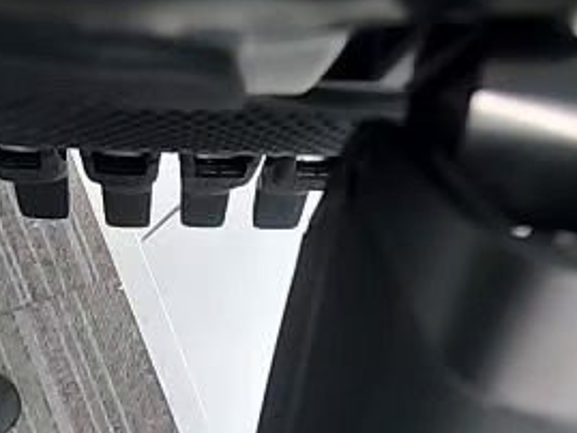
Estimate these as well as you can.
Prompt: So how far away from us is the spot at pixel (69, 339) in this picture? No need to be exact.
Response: 59 cm.

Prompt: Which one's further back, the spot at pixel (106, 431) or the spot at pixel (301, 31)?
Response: The spot at pixel (106, 431).

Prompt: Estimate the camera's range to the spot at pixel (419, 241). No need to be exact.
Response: 5 cm.

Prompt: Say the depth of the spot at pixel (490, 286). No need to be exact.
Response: 5 cm.

